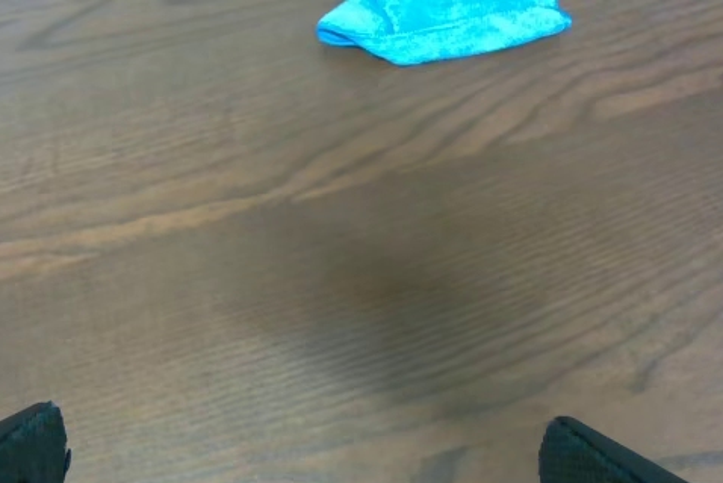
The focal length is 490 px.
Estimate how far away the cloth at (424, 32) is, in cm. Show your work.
Actual size ~ 18.7 cm
Edges: (318, 32), (558, 32)
Size in pixels = 558 - 318 = 240 px
Distance from the camera = focal length * actual size / size in pixels = 490 * 18.7 / 240 = 38.2 cm
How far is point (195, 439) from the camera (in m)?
0.277
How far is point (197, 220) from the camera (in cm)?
34.2
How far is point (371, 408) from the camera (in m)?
0.275
